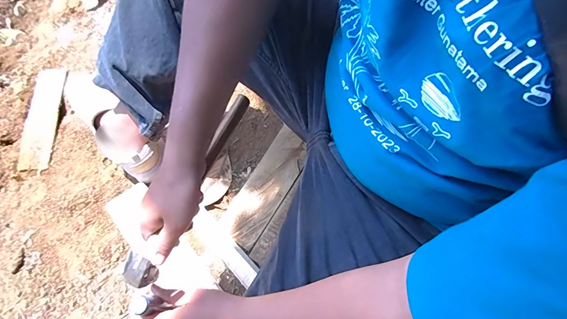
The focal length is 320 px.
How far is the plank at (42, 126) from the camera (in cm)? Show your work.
Opposite edges: (53, 68), (30, 170)
Real size: about 25.9 cm
Size in pixels = sqrt((53 - 30)^2 + (170 - 68)^2) = 105 px
Distance = focal length * real size / size in pixels = 320 * 25.9 / 105 = 78.9 cm
